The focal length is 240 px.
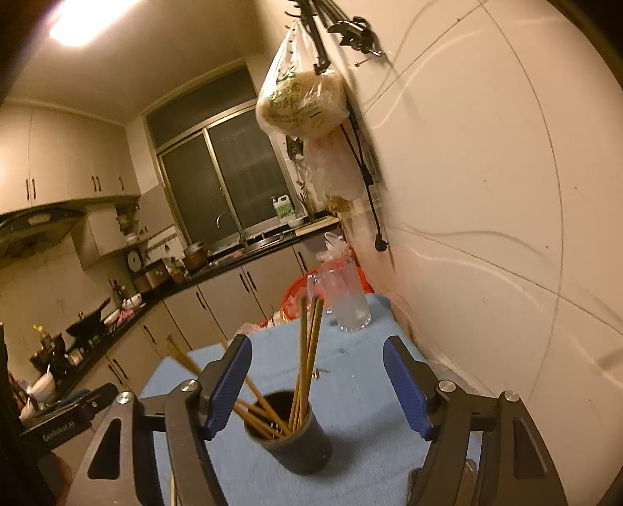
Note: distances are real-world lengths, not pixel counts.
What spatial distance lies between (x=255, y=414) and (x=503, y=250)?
1.199ft

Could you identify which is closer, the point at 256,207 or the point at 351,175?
the point at 351,175

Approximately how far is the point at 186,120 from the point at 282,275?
1.820 meters

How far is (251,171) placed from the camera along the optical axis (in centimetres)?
195.7

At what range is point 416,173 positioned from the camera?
373 millimetres

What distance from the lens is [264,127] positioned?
583 mm

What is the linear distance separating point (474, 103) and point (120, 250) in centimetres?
226.6

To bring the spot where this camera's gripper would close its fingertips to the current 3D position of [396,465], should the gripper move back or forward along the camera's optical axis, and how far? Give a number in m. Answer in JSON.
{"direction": "forward", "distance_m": 0.075}

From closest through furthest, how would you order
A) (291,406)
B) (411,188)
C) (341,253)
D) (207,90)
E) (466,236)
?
(291,406) < (466,236) < (411,188) < (341,253) < (207,90)

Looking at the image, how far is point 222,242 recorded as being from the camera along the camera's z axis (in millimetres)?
2105

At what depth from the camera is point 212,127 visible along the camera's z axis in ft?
5.800

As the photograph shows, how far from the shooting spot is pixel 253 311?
1642mm

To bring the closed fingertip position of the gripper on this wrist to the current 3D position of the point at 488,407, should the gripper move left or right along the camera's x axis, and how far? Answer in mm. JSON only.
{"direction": "right", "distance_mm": 62}

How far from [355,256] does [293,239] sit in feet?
1.347

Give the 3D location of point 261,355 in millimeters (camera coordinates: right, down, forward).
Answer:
(-125, 188, 532)

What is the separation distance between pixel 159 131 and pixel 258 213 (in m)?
1.412

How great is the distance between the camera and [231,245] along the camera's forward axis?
2033mm

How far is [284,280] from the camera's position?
62.49 inches

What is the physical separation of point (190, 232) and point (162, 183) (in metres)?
0.573

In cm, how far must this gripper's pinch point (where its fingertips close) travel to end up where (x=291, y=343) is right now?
43.3

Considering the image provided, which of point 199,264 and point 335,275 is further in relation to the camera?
point 199,264

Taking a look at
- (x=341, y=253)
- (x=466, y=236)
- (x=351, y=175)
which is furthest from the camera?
(x=341, y=253)

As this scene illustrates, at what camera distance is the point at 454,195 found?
0.958ft

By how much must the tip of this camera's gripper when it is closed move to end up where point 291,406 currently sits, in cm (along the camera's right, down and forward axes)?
(-3.1, 12.7, 13.5)

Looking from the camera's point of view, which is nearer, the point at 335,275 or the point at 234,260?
the point at 335,275

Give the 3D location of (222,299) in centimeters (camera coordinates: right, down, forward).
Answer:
(-65.1, 16.9, 159.5)

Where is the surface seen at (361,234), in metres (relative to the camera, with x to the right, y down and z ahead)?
(0.202, -0.176, 1.028)
